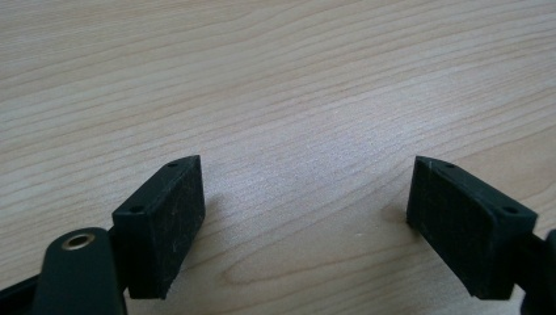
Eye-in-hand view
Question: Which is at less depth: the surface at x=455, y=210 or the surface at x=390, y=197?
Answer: The surface at x=455, y=210

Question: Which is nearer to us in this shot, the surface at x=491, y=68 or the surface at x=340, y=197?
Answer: The surface at x=340, y=197

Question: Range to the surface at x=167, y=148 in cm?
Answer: 12.0 cm

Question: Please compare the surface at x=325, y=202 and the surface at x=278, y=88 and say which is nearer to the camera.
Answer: The surface at x=325, y=202

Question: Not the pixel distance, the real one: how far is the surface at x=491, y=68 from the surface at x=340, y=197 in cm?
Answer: 10.7 cm

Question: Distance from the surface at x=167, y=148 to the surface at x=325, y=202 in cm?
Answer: 6.9 cm

